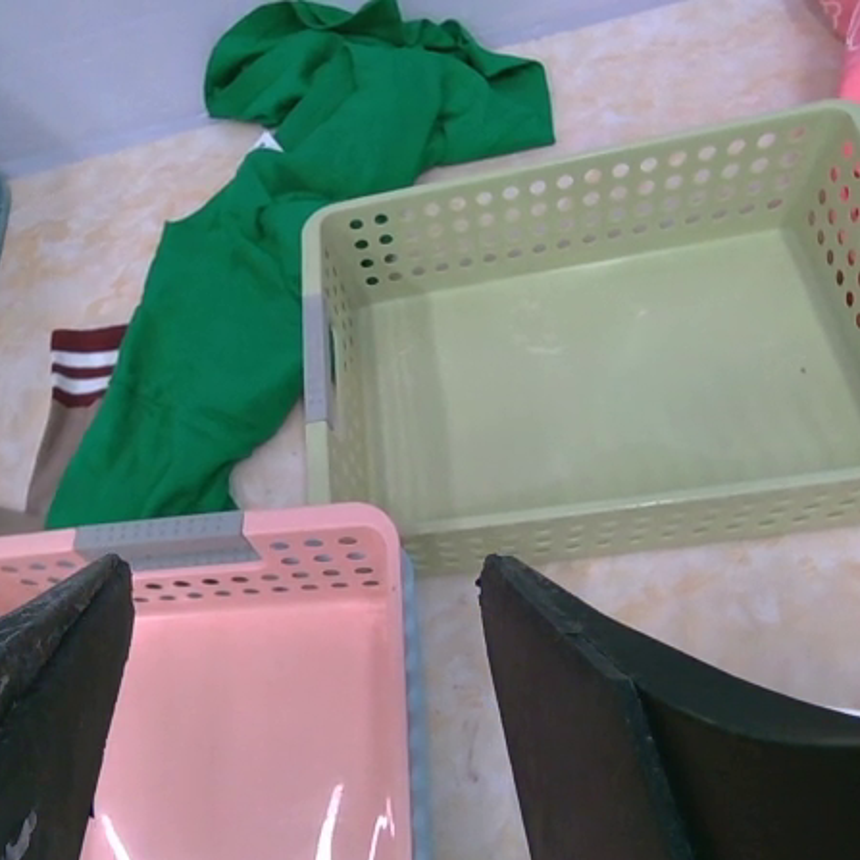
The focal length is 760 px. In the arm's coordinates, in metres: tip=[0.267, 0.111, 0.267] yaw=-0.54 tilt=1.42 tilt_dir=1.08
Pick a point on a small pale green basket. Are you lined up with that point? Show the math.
Small pale green basket: pixel (647, 345)
Going straight down, the gripper lands at: (458, 771)
Gap right in the picture ~ 0.129 m
Gap up in the picture ~ 0.222 m
Picture right, in the arm's axes = (cos(yaw), sin(yaw)) = (cos(-0.54), sin(-0.54)) = (0.858, -0.514)
Picture up, in the arm's axes = (-sin(yaw), cos(yaw)) = (0.514, 0.858)
Move = gap right * picture right + gap up * picture up = 0.129 * (0.858, -0.514) + 0.222 * (0.514, 0.858) = (0.225, 0.124) m
Goal = tip + move = (0.267, 0.111) + (0.225, 0.124) = (0.492, 0.235) m
Length of the move = sqrt(0.225**2 + 0.124**2) = 0.257 m
Lined up (within 0.02 m)? 0.257 >= 0.02, so no
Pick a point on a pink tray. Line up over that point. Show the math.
Pink tray: pixel (254, 797)
Going straight down, the gripper lands at: (458, 771)
Gap right in the picture ~ -0.093 m
Gap up in the picture ~ -0.012 m
Picture right, in the arm's axes = (cos(yaw), sin(yaw)) = (cos(-0.54), sin(-0.54)) = (0.858, -0.514)
Picture up, in the arm's axes = (-sin(yaw), cos(yaw)) = (0.514, 0.858)
Move = gap right * picture right + gap up * picture up = -0.093 * (0.858, -0.514) + (-0.012) * (0.514, 0.858) = (-0.086, 0.038) m
Goal = tip + move = (0.267, 0.111) + (-0.086, 0.038) = (0.181, 0.149) m
Length of the move = sqrt((-0.086)**2 + 0.038**2) = 0.094 m
Lined up to begin with (within 0.02 m)? 0.094 >= 0.02, so no
